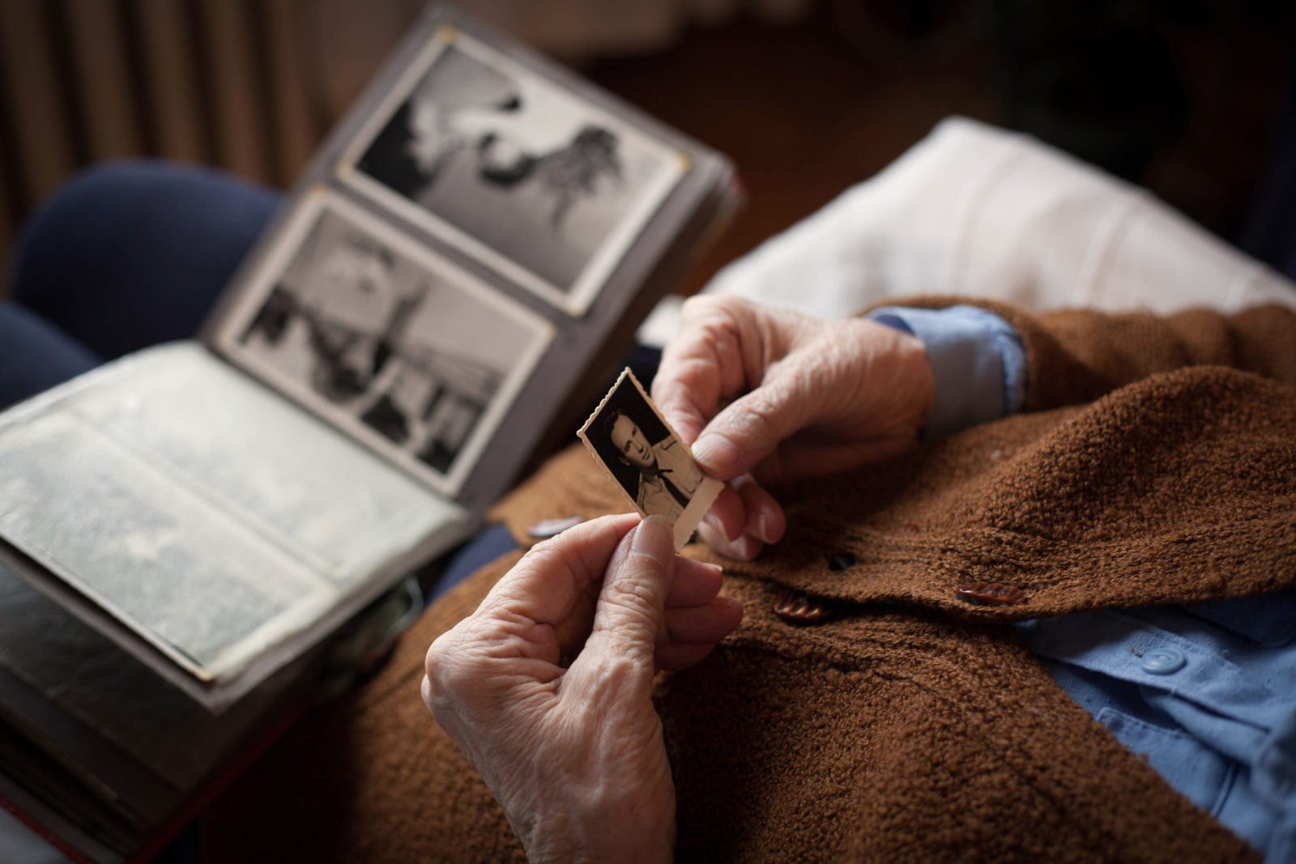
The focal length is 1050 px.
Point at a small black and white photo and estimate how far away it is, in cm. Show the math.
Position in the image: (512, 170)
Edge pixels: (377, 110), (641, 227)
Apparent size = √((641 − 377)² + (227 − 110)²) = 289 px
True size ≈ 13.7 cm
Depth = focal length × true size / apparent size = 1050 × 13.7 / 289 = 49.8 cm
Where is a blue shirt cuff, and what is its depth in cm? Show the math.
Position in the image: (965, 364)
Edge pixels: (900, 306), (1008, 414)
Apparent size = √((1008 − 900)² + (414 − 306)²) = 153 px
True size ≈ 5.9 cm
Depth = focal length × true size / apparent size = 1050 × 5.9 / 153 = 40.5 cm
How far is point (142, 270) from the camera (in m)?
0.541
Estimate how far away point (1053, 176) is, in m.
0.563
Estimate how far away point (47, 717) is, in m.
0.335
